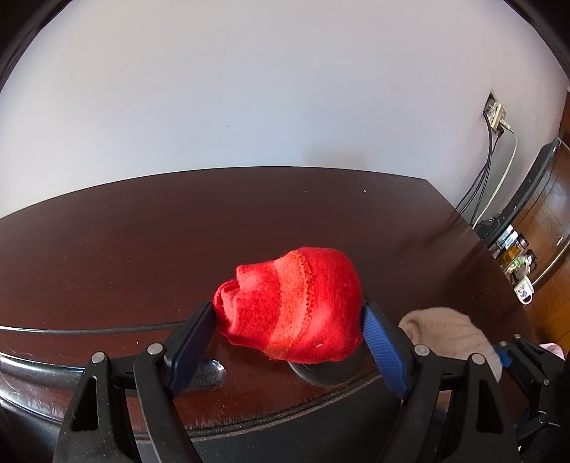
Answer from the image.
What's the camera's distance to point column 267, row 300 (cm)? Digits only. 8.9
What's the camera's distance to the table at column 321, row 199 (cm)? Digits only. 22.5
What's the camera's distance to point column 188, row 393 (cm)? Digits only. 8.7
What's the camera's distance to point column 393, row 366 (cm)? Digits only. 6.6
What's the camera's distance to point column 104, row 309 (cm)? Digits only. 10.1
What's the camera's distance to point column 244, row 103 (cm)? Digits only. 17.9
